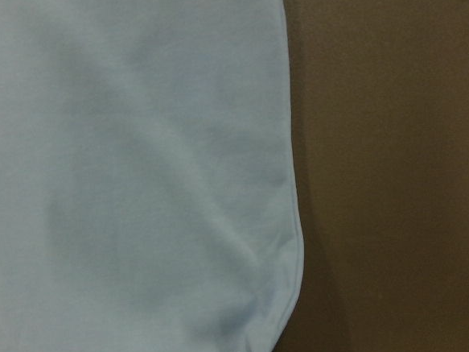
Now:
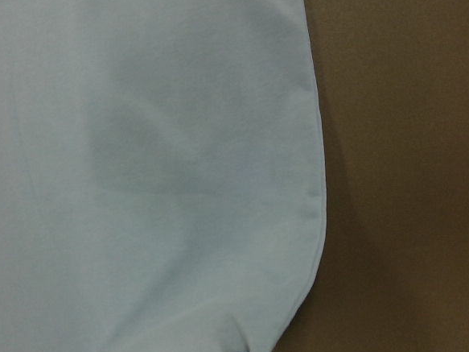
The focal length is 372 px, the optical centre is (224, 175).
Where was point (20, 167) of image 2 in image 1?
out of view
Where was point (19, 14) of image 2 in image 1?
out of view
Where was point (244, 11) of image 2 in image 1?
out of view
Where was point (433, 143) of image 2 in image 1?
[391, 107]
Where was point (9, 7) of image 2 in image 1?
out of view
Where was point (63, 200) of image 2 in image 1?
out of view
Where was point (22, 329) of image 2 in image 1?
out of view
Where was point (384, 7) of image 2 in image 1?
out of view
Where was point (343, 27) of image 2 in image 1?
out of view
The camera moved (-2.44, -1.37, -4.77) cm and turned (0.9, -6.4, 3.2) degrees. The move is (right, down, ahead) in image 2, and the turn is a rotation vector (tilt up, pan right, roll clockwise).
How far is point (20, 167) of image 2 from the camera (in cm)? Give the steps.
Same point in image 1: out of view, so can't triangulate
Depth: about 24.2 cm
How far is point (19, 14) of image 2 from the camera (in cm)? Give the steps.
Same point in image 1: out of view, so can't triangulate
Depth: about 24.5 cm
